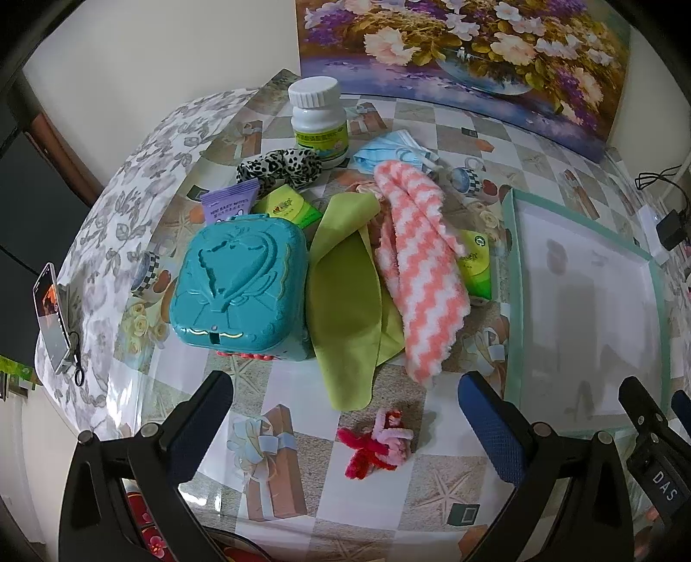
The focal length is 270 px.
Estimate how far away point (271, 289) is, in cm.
13.3
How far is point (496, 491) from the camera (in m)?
0.146
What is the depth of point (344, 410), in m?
0.189
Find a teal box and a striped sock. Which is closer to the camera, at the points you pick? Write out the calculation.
Teal box: at (240, 285), depth ≈ 13.3 cm
Striped sock: at (417, 277), depth ≈ 17.5 cm
Compare the depths: 13.3 < 17.5
Closer to the camera: teal box
